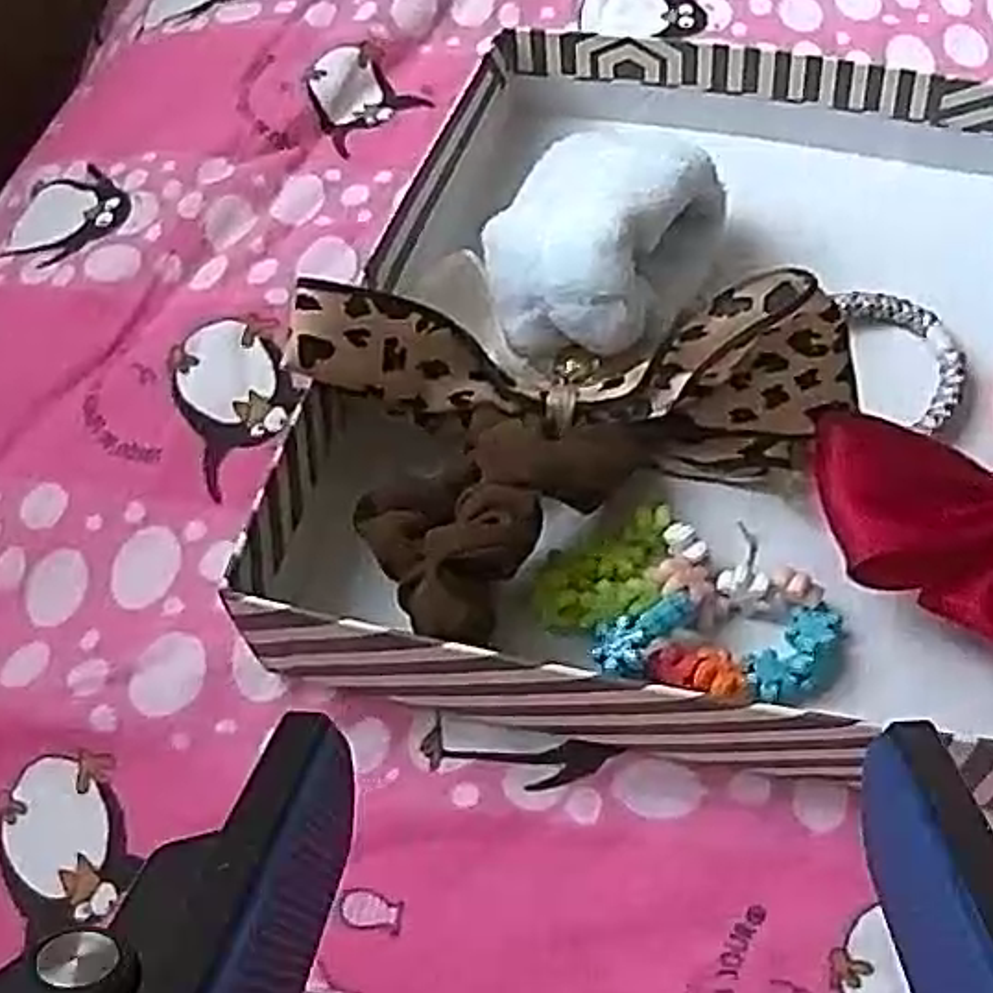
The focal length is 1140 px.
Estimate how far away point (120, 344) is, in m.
0.324
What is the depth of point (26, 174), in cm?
37.3
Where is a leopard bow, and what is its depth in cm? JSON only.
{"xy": [733, 390], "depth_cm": 28.1}
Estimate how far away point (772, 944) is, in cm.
22.1
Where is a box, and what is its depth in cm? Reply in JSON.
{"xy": [868, 172], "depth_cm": 36.6}
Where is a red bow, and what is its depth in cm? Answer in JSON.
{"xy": [990, 547], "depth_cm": 25.1}
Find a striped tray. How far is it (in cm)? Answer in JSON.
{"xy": [693, 82], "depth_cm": 36.6}
